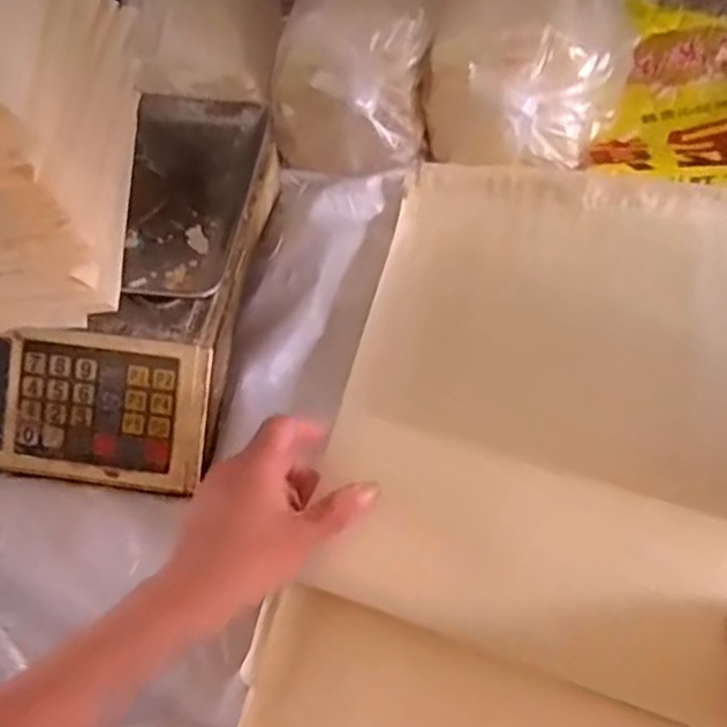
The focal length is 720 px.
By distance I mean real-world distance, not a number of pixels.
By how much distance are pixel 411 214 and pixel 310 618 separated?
0.379 meters

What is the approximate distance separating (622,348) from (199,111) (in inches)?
14.77

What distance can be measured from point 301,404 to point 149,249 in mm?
152

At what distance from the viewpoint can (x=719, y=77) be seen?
2.480ft

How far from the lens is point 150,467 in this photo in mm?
462

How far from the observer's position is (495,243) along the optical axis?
63.8cm

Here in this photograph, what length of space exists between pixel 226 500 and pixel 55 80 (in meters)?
0.257

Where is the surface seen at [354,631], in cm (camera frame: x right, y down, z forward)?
(-0.5, 15.5, 39.8)

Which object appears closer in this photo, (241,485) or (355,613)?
(241,485)

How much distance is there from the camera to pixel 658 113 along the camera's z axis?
73.7 centimetres

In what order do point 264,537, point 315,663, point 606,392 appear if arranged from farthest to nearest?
point 606,392
point 315,663
point 264,537

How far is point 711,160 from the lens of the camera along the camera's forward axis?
67.7cm

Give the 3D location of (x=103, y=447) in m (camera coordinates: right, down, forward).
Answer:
(-0.175, 0.057, 0.464)

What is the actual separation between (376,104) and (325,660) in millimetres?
461

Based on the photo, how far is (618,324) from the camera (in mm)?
561

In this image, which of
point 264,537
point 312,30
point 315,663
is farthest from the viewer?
point 312,30

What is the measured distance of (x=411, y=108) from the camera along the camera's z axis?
2.186 feet

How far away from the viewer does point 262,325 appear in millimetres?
585

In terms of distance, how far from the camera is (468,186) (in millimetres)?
660

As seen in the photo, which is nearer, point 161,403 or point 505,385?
point 161,403

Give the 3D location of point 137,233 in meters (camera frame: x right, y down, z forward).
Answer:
(-0.158, -0.088, 0.504)

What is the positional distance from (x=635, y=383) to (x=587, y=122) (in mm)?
268

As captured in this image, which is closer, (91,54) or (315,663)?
(315,663)
